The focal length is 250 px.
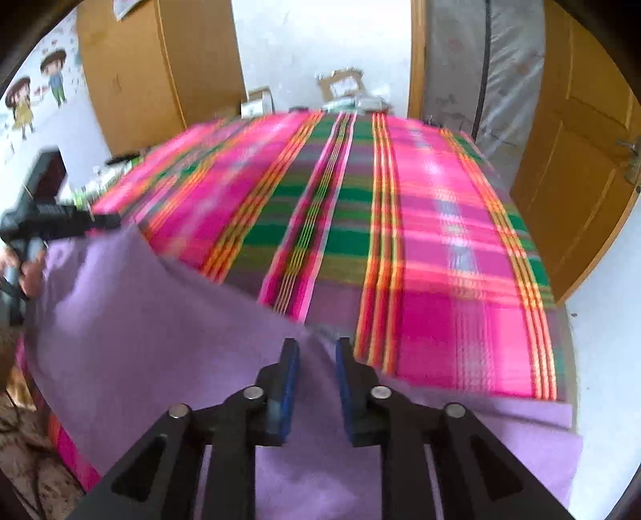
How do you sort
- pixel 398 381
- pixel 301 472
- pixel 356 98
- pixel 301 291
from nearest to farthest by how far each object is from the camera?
1. pixel 301 472
2. pixel 398 381
3. pixel 301 291
4. pixel 356 98

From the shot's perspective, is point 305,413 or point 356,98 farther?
point 356,98

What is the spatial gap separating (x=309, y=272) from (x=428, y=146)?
32.3 centimetres

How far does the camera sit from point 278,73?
1.013 meters

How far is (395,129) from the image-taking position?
15.06 inches

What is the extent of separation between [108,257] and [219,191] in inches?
6.06

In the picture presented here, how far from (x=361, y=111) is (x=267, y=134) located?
29.29 inches

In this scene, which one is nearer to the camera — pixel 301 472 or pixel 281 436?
pixel 281 436

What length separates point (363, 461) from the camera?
0.090 metres

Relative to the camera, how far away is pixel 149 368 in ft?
0.398

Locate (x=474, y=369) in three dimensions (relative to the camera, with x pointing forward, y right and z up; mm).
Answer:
(127, 100, -57)

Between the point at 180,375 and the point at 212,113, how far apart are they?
4.421 feet

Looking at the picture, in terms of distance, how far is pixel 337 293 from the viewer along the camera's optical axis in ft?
0.559

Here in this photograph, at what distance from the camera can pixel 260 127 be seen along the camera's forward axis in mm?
429

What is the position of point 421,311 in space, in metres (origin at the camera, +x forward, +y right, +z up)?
(0.157, 0.070, -0.021)

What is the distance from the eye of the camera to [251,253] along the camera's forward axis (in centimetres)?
19.9

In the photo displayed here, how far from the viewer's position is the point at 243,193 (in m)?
0.260

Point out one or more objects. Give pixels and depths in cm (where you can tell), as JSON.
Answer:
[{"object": "cloth", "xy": [140, 320], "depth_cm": 13.8}, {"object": "wooden wardrobe", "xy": [160, 68]}]
